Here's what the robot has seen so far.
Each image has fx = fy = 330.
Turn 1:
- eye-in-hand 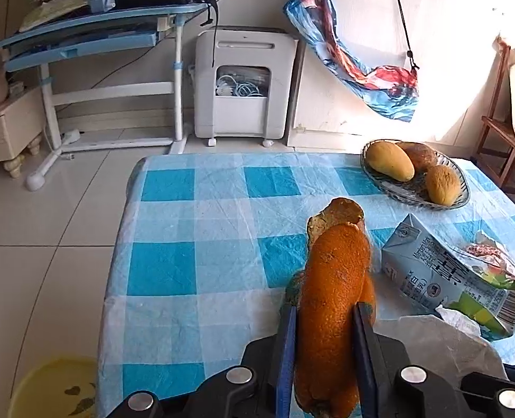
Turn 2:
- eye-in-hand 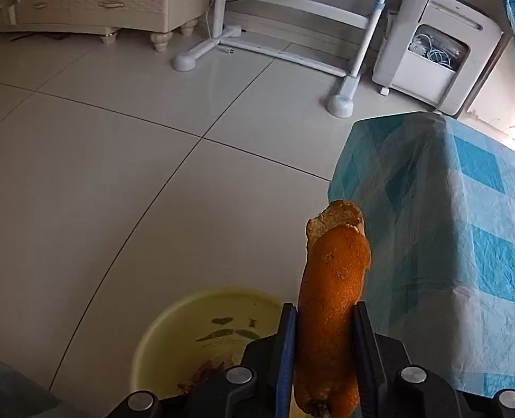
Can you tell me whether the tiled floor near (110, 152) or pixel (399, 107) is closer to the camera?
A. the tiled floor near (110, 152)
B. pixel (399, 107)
A

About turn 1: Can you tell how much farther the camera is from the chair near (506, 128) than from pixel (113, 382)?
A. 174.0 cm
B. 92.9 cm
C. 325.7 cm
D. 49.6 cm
B

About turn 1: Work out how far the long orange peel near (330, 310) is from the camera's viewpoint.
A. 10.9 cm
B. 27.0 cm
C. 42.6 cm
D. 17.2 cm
A

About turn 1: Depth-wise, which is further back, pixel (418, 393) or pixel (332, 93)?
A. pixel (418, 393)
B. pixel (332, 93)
B

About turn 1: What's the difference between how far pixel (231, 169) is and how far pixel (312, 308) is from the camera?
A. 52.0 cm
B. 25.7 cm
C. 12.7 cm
B

